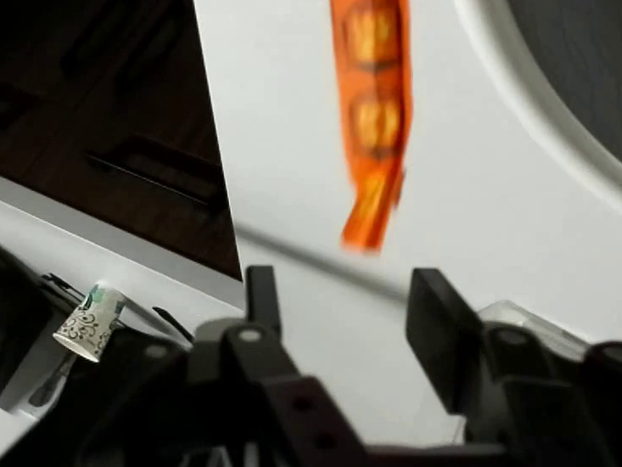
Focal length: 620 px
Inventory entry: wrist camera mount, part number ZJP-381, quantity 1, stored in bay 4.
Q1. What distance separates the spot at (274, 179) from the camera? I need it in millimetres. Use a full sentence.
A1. In camera coordinates, the spot at (274, 179) has a depth of 496 millimetres.

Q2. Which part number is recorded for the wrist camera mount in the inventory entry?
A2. ZJP-381

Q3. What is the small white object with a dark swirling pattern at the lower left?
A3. It is a patterned disposable cup.

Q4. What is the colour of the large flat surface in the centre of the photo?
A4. White or pale grey

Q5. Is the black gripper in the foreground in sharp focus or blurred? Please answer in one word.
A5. Blurred

